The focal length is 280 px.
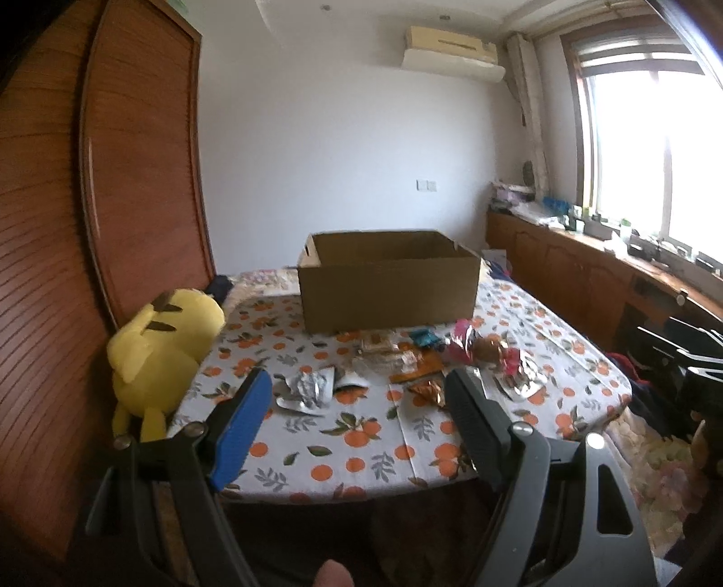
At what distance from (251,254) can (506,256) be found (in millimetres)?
2114

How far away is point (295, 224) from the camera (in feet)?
7.015

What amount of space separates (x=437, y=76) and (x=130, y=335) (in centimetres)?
257.1

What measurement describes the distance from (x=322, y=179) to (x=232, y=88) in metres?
1.135

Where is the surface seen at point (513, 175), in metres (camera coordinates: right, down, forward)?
(1.431, -1.149, 2.100)

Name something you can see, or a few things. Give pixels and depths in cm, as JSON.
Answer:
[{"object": "cardboard box", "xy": [388, 280], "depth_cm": 43.7}, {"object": "table", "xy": [362, 451], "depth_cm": 25.7}, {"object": "yellow plush", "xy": [162, 352], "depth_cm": 51.1}]

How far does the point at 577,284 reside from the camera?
1280mm

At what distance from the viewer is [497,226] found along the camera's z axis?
2106 mm

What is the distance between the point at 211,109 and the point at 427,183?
1905 mm

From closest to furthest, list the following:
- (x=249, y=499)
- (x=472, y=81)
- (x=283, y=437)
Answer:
1. (x=249, y=499)
2. (x=283, y=437)
3. (x=472, y=81)

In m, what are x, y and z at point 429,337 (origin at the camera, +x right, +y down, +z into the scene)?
(0.105, 0.055, 0.400)

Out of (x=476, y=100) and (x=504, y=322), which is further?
(x=476, y=100)

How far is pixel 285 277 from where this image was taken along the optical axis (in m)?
1.399

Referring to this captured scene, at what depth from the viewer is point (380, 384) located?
1.154ft

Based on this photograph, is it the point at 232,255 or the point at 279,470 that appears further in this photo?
the point at 232,255

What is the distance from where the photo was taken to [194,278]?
1050mm

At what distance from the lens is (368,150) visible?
1.945 meters

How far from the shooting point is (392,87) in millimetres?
1722
